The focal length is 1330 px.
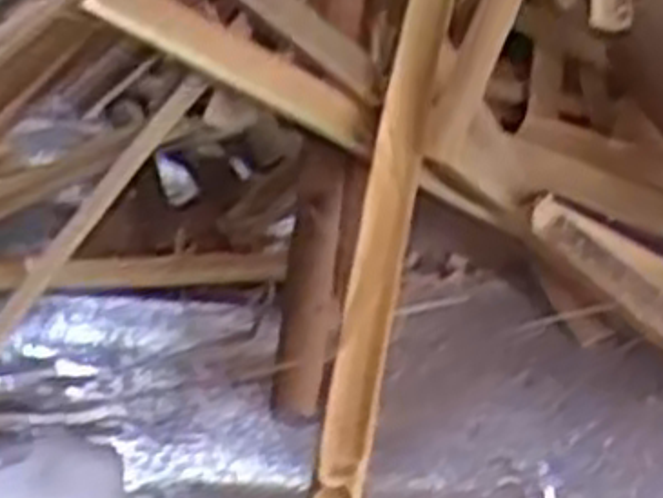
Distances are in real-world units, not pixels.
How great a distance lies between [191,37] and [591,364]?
1.255ft

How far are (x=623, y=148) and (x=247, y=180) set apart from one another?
31.1 centimetres

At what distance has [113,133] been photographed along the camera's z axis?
3.752ft

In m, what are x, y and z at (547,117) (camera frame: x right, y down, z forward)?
(0.180, -0.110, 1.113)

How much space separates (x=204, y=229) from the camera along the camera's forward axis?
1080 mm

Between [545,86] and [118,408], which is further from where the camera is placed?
[545,86]

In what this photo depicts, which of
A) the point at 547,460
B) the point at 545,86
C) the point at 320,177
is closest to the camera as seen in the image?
the point at 547,460

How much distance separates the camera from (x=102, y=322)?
3.340 feet

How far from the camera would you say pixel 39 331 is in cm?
100.9

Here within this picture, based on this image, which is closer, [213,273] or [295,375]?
[295,375]

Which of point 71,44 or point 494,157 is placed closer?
point 494,157

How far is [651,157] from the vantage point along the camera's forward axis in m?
1.050

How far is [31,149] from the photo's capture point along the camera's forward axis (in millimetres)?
1196

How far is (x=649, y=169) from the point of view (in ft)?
3.413

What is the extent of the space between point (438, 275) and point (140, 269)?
233 mm

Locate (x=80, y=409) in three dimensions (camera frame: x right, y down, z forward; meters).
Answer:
(-0.180, 0.116, 0.958)

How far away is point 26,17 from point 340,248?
0.400 meters

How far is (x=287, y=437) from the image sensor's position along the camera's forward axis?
0.932 m

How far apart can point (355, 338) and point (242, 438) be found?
0.383 ft

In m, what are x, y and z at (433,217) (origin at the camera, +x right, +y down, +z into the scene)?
(0.080, -0.025, 1.042)

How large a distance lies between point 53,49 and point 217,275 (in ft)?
0.843

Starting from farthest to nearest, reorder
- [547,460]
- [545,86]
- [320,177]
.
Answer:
[545,86]
[320,177]
[547,460]

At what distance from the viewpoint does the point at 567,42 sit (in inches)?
45.41
